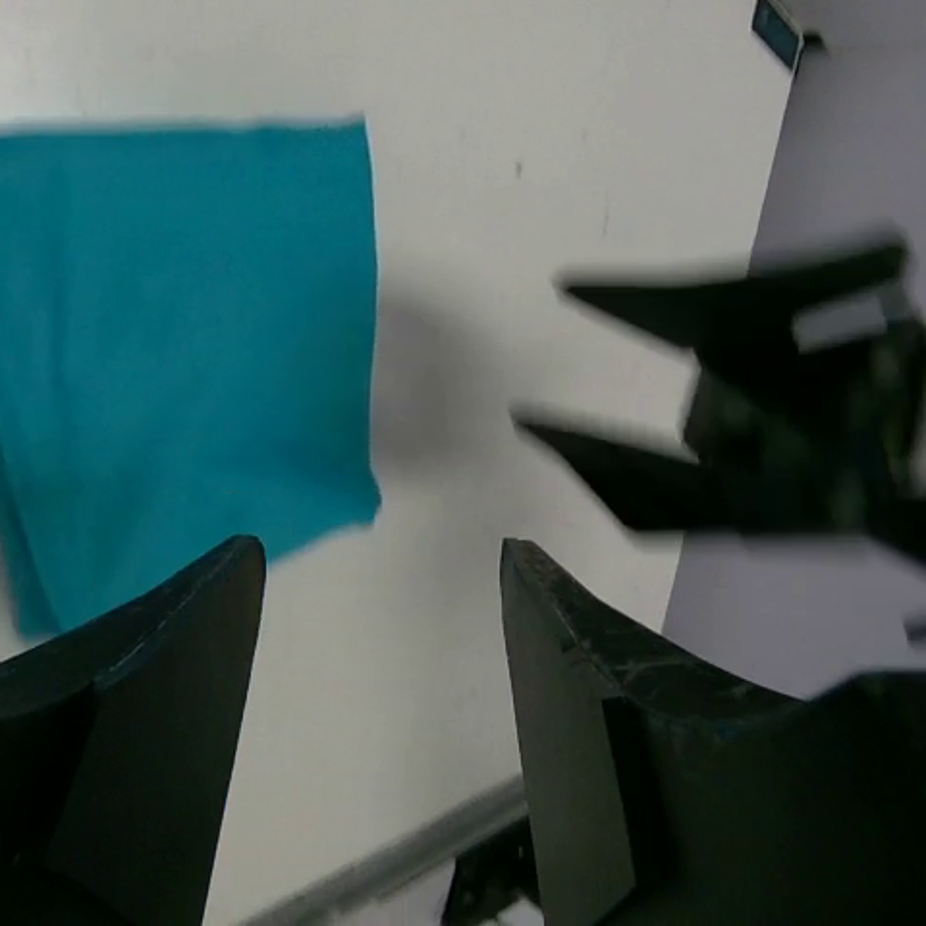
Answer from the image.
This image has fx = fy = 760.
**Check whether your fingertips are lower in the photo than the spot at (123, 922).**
No.

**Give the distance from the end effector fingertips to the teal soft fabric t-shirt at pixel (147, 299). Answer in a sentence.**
The distance from the fingertips to the teal soft fabric t-shirt at pixel (147, 299) is 0.180m.

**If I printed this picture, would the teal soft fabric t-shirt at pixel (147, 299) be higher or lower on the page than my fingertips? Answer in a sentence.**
The teal soft fabric t-shirt at pixel (147, 299) is higher in the picture.

